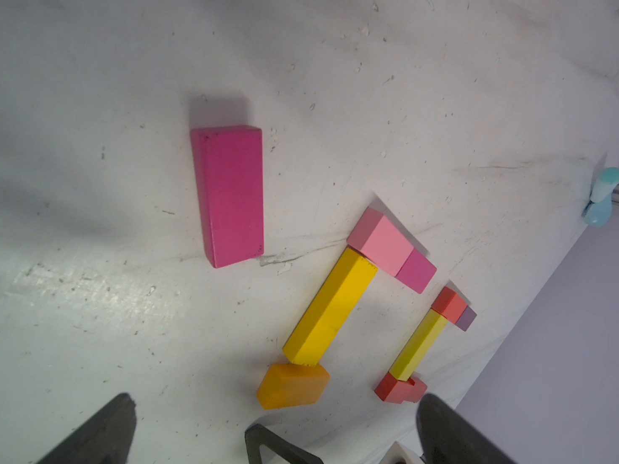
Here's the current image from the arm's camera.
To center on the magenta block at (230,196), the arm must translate left.
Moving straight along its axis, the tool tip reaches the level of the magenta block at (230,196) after 6 centimetres.
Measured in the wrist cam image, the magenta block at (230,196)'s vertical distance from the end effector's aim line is 5 centimetres up.
